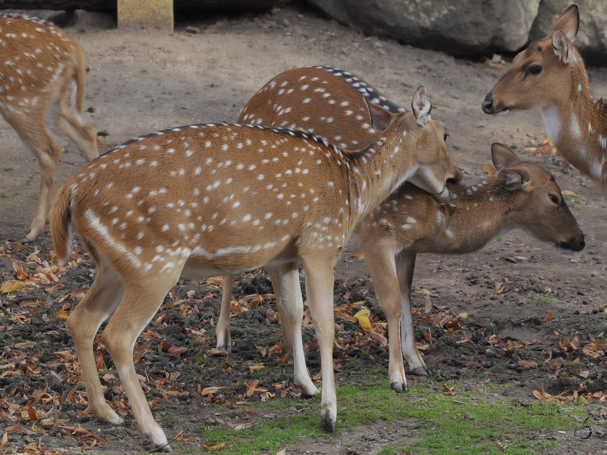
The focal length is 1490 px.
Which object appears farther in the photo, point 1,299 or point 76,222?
point 1,299

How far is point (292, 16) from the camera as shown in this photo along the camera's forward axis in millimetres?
24312

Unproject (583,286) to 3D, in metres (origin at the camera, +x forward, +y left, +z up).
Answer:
(12.85, -2.43, -0.51)

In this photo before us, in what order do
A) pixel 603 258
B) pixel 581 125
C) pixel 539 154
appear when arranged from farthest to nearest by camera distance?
1. pixel 539 154
2. pixel 603 258
3. pixel 581 125

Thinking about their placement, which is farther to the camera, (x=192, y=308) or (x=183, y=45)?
(x=183, y=45)

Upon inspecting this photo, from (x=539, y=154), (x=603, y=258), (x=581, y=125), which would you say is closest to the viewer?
(x=581, y=125)

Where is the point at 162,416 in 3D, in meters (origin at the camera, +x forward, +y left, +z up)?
(8.61, 0.82, -1.09)

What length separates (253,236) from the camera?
8281 millimetres

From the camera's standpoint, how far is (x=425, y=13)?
23.3 meters

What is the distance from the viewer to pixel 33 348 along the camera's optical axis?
1013 centimetres

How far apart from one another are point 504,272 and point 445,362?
3326mm

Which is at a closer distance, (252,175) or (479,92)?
(252,175)

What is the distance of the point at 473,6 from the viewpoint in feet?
76.0

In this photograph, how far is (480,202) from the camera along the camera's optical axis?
10.5 metres

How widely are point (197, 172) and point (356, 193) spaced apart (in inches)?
63.9

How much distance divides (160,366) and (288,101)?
8.34ft

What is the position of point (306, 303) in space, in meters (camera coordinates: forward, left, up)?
(12.41, -0.03, -0.63)

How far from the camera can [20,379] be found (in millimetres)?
9211

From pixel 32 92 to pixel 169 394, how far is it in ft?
18.4

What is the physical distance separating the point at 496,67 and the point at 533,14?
105 centimetres

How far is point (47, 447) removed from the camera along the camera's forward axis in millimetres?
7484

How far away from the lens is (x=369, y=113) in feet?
34.8

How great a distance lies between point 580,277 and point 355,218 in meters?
4.40
